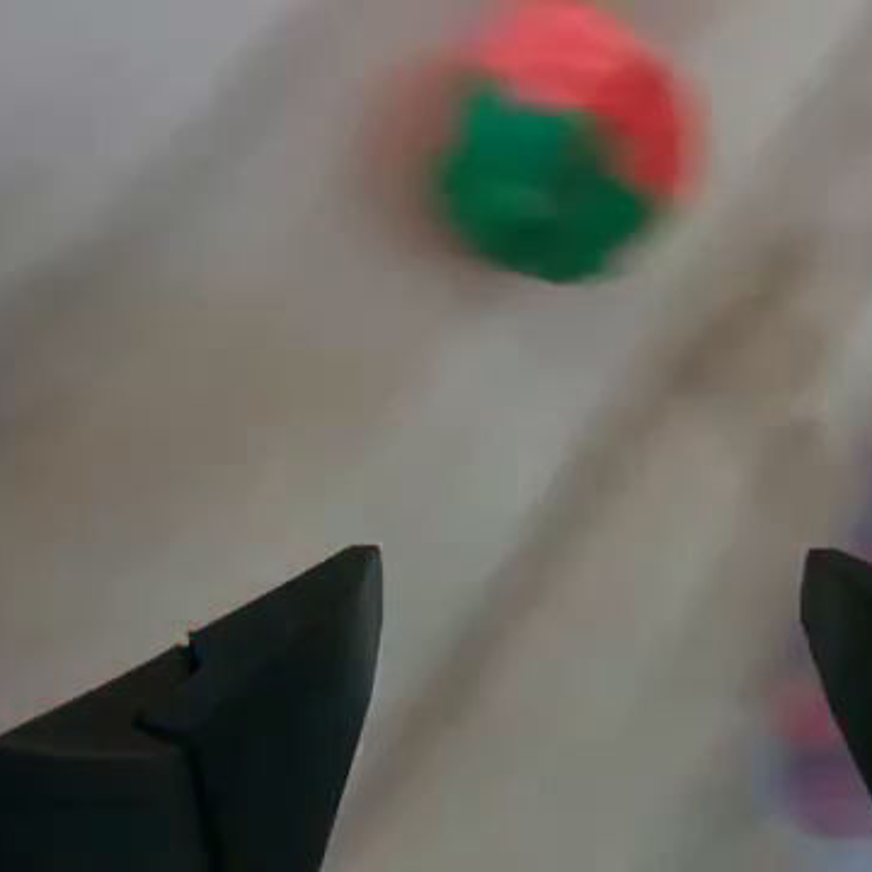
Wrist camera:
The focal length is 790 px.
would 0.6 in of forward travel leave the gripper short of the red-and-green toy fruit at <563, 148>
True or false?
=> true
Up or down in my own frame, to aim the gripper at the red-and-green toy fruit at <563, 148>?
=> up
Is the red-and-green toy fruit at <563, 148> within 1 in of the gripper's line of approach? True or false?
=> false
